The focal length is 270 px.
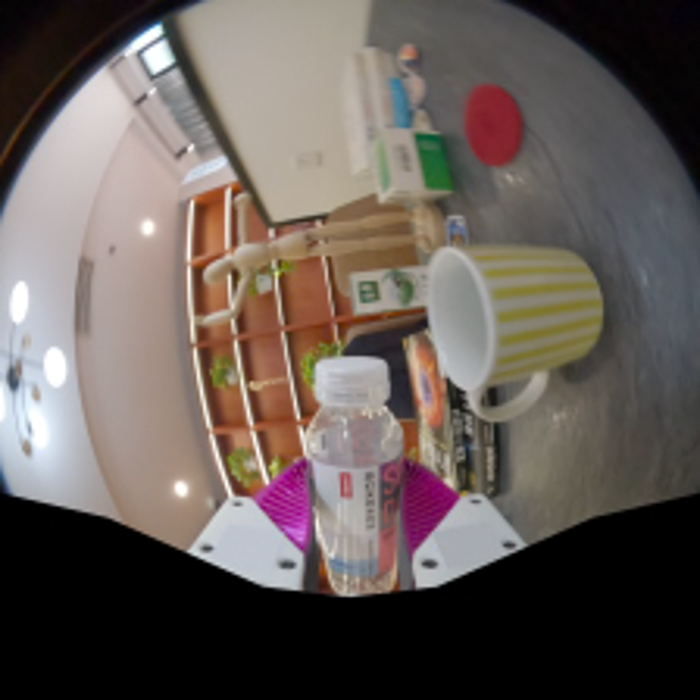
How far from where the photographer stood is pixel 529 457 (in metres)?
0.203

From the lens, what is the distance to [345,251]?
345 mm

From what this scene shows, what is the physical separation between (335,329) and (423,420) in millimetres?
2002

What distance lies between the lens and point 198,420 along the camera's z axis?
226.8 cm

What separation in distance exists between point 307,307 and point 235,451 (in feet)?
4.880

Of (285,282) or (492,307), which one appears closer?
(492,307)

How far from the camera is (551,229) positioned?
138 mm

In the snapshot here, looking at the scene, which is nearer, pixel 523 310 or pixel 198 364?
pixel 523 310

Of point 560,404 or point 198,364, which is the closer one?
point 560,404

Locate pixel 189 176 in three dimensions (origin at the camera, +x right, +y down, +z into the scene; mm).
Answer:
(-623, -658, 739)

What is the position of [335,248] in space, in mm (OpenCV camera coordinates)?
(-20, -129, 337)

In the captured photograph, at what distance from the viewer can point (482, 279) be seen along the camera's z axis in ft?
0.349

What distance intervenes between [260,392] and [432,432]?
2.274 m

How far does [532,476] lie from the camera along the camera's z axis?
7.68 inches

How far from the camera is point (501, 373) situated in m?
0.116

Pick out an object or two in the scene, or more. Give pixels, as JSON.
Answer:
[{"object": "bottle", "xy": [351, 464]}]

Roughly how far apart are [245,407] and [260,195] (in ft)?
5.935

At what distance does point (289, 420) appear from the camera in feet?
7.606
